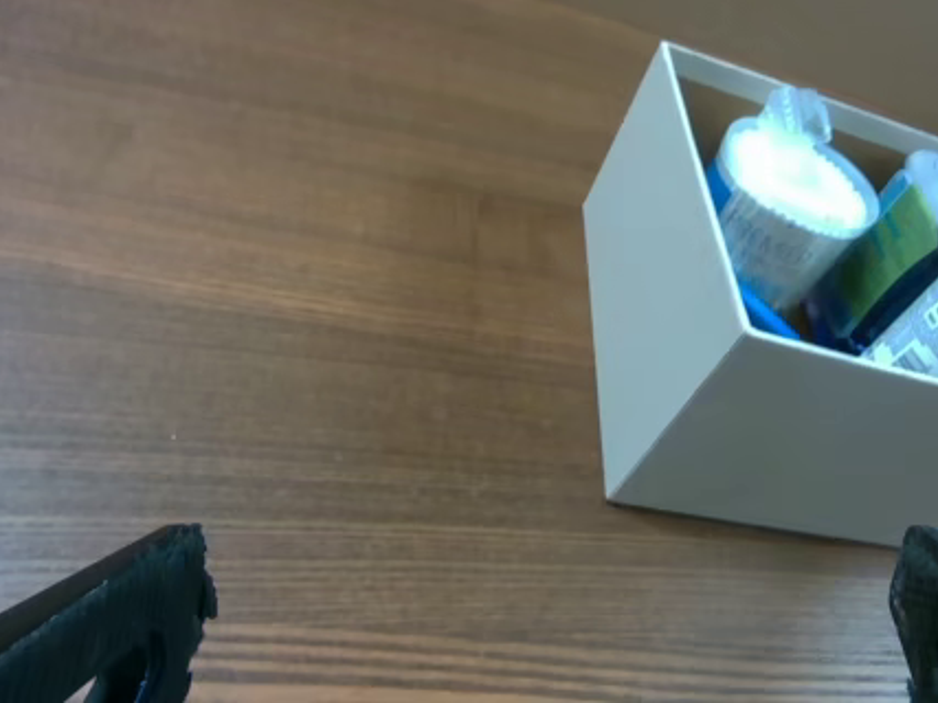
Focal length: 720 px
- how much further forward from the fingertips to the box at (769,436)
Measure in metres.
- Approx. 0.126 m.
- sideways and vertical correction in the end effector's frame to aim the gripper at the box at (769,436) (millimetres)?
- 72 mm right; 71 mm down.
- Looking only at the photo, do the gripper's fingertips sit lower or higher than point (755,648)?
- Higher.
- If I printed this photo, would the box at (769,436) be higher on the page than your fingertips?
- Yes.
